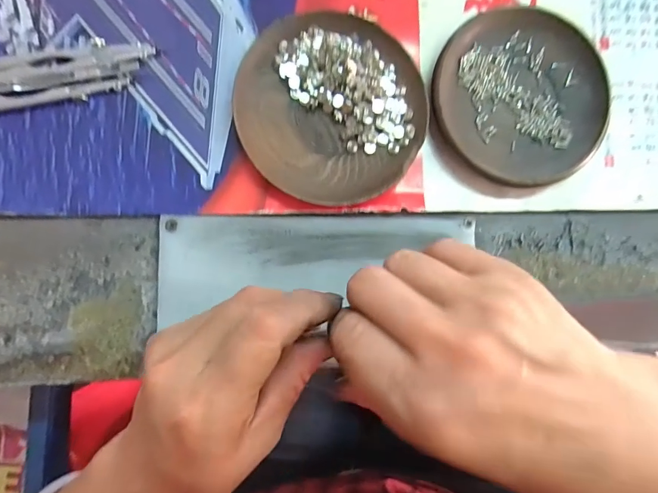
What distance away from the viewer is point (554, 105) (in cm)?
27.2

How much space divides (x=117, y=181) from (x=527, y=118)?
0.264m

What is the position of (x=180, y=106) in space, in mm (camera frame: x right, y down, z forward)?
(-92, -87, 263)

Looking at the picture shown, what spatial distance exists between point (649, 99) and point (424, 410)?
0.293 metres

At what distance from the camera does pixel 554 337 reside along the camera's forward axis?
13.9cm

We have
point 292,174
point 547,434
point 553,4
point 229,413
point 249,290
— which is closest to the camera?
point 547,434

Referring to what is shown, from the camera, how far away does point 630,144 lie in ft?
0.915

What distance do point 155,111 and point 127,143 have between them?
26 mm

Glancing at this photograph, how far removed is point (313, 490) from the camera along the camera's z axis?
1.029 feet

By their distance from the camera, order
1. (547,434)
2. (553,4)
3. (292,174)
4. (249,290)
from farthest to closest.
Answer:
(553,4) → (292,174) → (249,290) → (547,434)

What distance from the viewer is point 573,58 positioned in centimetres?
27.1

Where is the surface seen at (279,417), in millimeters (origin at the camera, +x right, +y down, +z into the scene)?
(-23, 79, 186)

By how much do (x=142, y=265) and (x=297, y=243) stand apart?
3.79 inches

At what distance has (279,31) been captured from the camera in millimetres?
256

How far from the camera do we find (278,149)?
10.11 inches

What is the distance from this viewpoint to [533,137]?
0.270 meters

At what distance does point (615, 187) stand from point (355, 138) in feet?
0.594

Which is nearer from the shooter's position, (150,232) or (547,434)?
(547,434)

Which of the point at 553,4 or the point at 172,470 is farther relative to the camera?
the point at 553,4

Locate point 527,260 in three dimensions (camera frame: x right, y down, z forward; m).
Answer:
(0.134, 0.010, 0.272)

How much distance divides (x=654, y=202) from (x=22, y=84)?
407 mm

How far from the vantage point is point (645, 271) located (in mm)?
277
